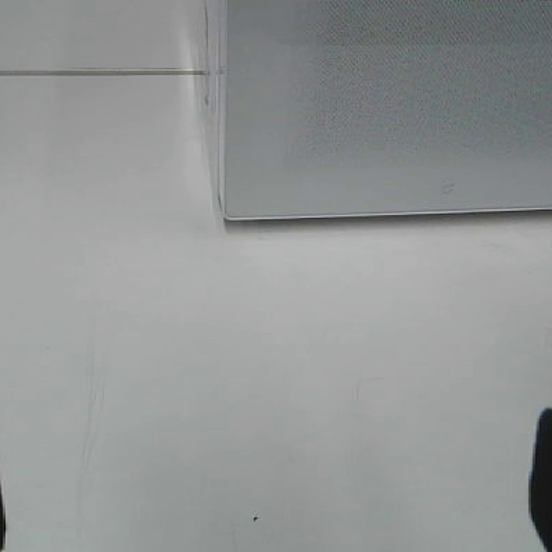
Relative to the hand, does the white microwave at 354,107 fall on the left or right? Use a full sentence. -> To center on the white microwave at 354,107, the arm must translate right.
In gripper-forward terms, how far away is the white microwave at 354,107 from the tips (centimeters)? Use a full sentence. -> In the gripper's forward direction, the gap from the tips to the white microwave at 354,107 measures 38.8 cm.
Need the vertical delta between the gripper's pointing axis and the white microwave at 354,107 in tool coordinates. In centimeters, please. Use a full sentence. -> For the arm to point straight at the white microwave at 354,107, its up/down shift in the gripper's own frame is 3.0 cm up.
